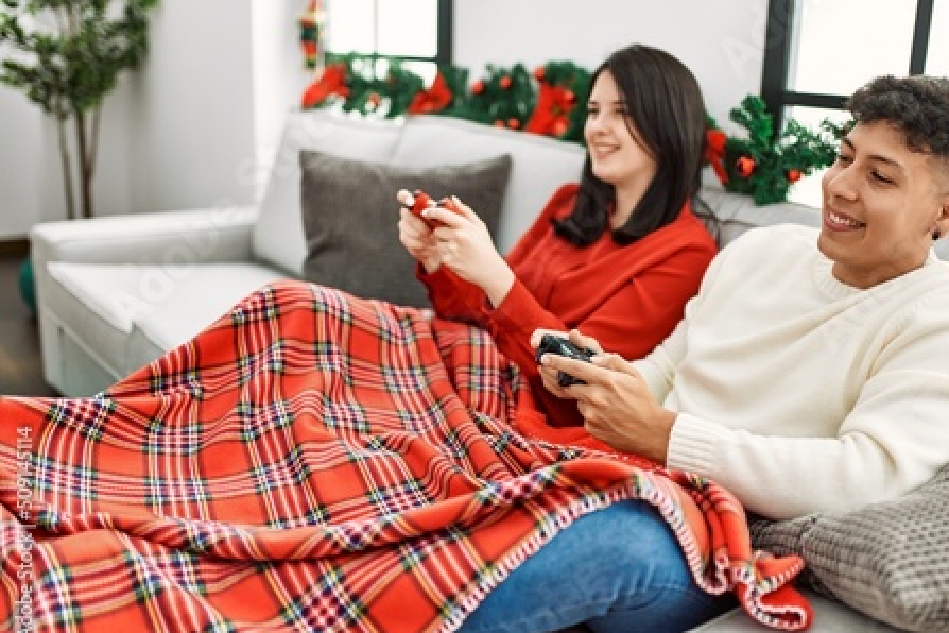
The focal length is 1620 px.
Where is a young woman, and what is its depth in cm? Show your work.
Pixel: (591, 228)
Edges: (493, 338), (701, 100)
Apparent size = √((701 - 493)² + (338 - 100)²) = 316 px
True size ≈ 50.9 cm
Depth = focal length × true size / apparent size = 1620 × 50.9 / 316 = 260.9 cm
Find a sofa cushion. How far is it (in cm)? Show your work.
Pixel: (145, 306)
Edges: (56, 319), (281, 277)
Apparent size = √((281 - 56)² + (319 - 277)²) = 229 px
True size ≈ 44.6 cm
Depth = focal length × true size / apparent size = 1620 × 44.6 / 229 = 315.5 cm
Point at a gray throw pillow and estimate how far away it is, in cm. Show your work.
Pixel: (374, 215)
Edges: (306, 243), (508, 177)
Apparent size = √((508 - 306)² + (243 - 177)²) = 213 px
True size ≈ 40.0 cm
Depth = focal length × true size / apparent size = 1620 × 40.0 / 213 = 304.2 cm
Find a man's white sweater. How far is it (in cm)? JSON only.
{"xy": [824, 374], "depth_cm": 215.7}
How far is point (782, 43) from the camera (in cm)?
277.4
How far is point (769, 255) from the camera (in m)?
2.37
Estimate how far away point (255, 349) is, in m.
2.36
